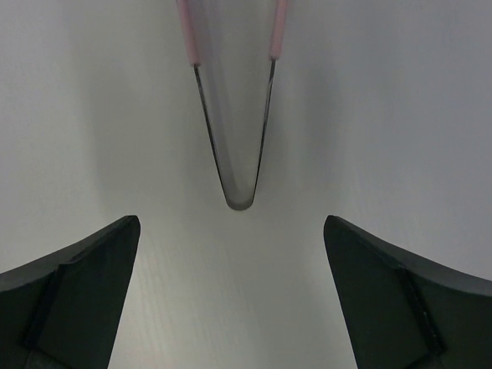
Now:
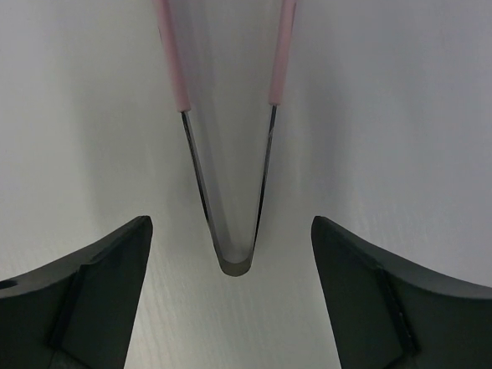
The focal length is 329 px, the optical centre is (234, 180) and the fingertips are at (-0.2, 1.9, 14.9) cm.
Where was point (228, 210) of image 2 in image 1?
[233, 155]
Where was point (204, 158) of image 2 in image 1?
[213, 110]
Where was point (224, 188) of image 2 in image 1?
[230, 136]
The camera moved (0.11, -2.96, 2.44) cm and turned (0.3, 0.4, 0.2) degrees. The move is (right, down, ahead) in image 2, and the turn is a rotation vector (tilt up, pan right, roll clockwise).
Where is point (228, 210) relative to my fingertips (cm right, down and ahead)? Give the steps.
Same point in image 1: (233, 155)
Lens distortion: small
Without the rotation = (233, 155) rotated by (-0.3, -0.4, -0.2) degrees = (231, 157)
Disparity in y = 157 - 210 = -53 px
Pixels from centre = 157 - 180 = -23 px
Depth = (focal length × move down - pixels from centre × move ahead) / disparity = (329 × (-2.96) - (-23) × 2.44) / (-53) = (-973.84 - (-56.12)) / (-53) = -917.72 / (-53) = 17.3 cm
Right of the camera = (x - centre x) × depth / focal length = (228 - 234) × 17.3 / 329 = -0.3 cm
Down from the camera = (y - centre y) × depth / focal length = (210 - 180) × 17.3 / 329 = 1.6 cm
Offset = (right, down, depth) - fingertips = (-0.3, 1.6, 17.3) - (-0.2, 1.9, 14.9) = (-0.1, -0.3, 2.4) cm
Would the fingertips close on that exact spot? no
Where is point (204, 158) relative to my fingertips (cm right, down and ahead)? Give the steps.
Same point in image 1: (213, 110)
Lens distortion: small
Without the rotation = (213, 110) rotated by (-0.3, -0.4, -0.2) degrees = (210, 112)
Disparity in y = 112 - 158 = -46 px
Pixels from centre = 112 - 180 = -68 px
Depth = (focal length × move down - pixels from centre × move ahead) / disparity = (329 × (-2.96) - (-68) × 2.44) / (-46) = (-973.84 - (-165.92)) / (-46) = -807.92 / (-46) = 17.6 cm
Right of the camera = (x - centre x) × depth / focal length = (204 - 234) × 17.6 / 329 = -1.6 cm
Down from the camera = (y - centre y) × depth / focal length = (158 - 180) × 17.6 / 329 = -1.2 cm
Offset = (right, down, depth) - fingertips = (-1.6, -1.2, 17.6) - (-0.2, 1.9, 14.9) = (-1.4, -3.1, 2.7) cm
Would the fingertips close on that exact spot? no
